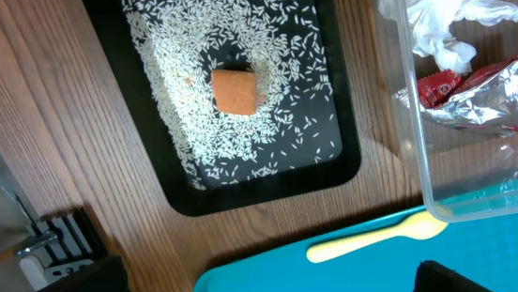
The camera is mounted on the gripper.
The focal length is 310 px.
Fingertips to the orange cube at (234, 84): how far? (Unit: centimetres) 20.1 centimetres.
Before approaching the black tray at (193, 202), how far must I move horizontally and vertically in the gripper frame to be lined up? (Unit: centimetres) 8.0 centimetres to the left, 10.2 centimetres down.
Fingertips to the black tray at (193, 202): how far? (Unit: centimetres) 23.4 centimetres.
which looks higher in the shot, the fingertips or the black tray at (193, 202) The black tray at (193, 202).
